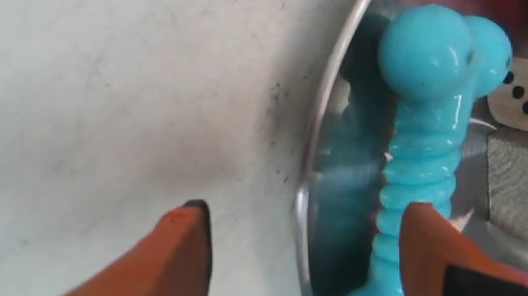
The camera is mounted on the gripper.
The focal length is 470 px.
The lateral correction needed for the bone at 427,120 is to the right.
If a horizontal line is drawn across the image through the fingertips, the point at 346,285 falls below it.
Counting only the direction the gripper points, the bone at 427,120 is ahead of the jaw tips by 4.3 centimetres.
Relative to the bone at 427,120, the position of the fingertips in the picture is lower.
